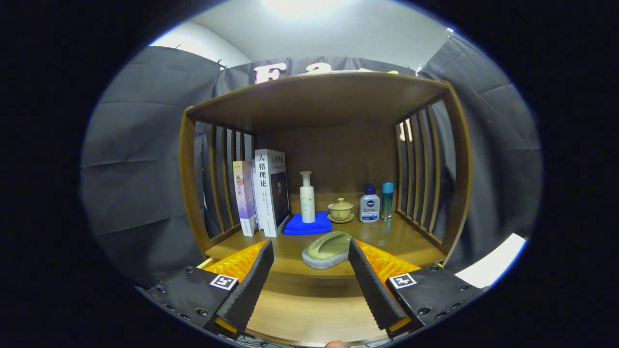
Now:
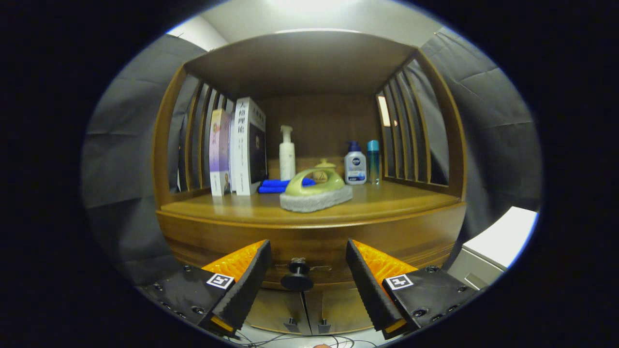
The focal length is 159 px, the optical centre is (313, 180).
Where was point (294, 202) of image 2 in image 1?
[312, 263]
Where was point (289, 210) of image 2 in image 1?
[309, 265]
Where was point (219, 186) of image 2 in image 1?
[249, 229]
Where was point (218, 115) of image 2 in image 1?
[239, 166]
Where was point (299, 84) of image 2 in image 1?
[315, 120]
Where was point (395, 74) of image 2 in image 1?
[418, 111]
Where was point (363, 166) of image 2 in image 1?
[377, 207]
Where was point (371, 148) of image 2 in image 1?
[386, 190]
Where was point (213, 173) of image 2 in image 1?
[242, 219]
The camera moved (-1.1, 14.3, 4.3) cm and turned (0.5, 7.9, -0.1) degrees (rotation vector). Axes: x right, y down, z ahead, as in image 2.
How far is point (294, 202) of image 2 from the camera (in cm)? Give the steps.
Same point in image 1: (312, 263)
Lens distortion: too large to triangulate
Estimated depth ≈ 20.7 cm
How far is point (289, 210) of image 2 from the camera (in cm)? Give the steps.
Same point in image 1: (309, 265)
Lens distortion: too large to triangulate
Estimated depth ≈ 21.7 cm
